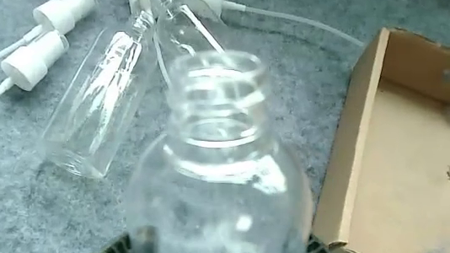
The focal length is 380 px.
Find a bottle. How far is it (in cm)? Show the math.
Location: (91, 119)
Opposite edges: (75, 75), (137, 106)
Size in pixels = √((137 − 75)² + (106 − 75)²) = 69 px
Actual size ≈ 4.7 cm
Depth = focal length × actual size / size in pixels = 380 × 4.7 / 69 = 25.9 cm
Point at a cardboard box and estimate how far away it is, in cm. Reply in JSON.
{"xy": [383, 215], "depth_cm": 23.9}
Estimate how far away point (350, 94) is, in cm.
26.1
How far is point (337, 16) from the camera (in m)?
0.301
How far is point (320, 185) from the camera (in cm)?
24.5
